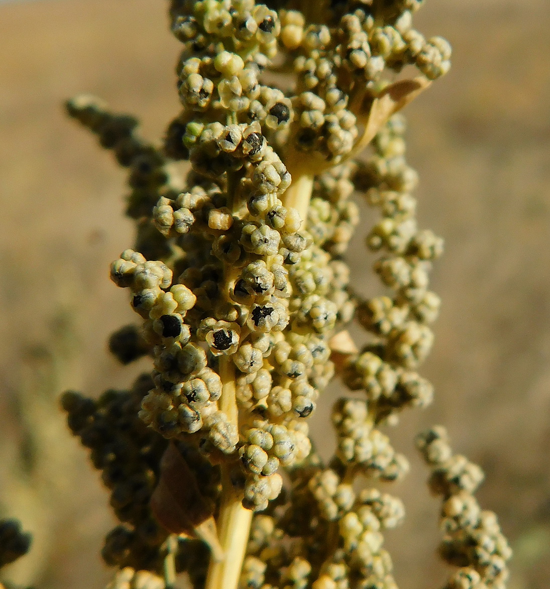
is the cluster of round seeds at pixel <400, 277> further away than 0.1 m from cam No
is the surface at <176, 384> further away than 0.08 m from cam No
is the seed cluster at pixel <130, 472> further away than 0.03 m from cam Yes
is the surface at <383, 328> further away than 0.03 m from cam Yes
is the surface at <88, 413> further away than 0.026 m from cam Yes
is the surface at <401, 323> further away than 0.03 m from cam Yes
